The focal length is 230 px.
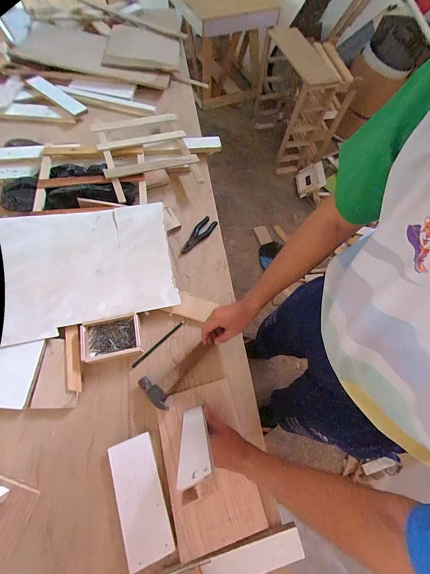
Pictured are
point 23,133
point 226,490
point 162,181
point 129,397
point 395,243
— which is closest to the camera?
point 395,243

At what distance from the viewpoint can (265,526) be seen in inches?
17.95

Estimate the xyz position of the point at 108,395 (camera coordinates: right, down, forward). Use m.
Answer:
(-0.261, 0.265, 0.568)

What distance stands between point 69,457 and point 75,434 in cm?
4.2

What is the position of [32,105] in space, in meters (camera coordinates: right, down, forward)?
(-0.684, -0.679, 0.873)

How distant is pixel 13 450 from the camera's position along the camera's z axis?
0.491m

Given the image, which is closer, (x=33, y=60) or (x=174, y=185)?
(x=174, y=185)

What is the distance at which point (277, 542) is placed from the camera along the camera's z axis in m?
0.442

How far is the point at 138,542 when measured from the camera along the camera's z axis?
1.423 ft

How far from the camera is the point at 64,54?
35.08 inches

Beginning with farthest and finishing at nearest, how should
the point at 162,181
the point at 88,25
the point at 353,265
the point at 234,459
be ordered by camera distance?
the point at 88,25
the point at 162,181
the point at 234,459
the point at 353,265

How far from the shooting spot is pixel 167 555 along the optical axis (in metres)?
0.432

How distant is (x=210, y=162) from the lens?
872mm

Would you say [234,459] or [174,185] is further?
[174,185]

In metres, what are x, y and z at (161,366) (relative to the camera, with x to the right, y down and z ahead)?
(-0.133, 0.196, 0.573)

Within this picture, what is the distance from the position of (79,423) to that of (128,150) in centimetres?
79.8

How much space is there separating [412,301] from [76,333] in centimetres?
63.7

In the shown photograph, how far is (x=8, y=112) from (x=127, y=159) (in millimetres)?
505

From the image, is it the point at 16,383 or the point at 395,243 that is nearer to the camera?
the point at 395,243

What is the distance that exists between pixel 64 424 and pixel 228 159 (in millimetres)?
952

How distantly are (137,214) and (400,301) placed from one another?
2.007ft

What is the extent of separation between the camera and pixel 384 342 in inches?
10.84

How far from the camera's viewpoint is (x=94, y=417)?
548mm
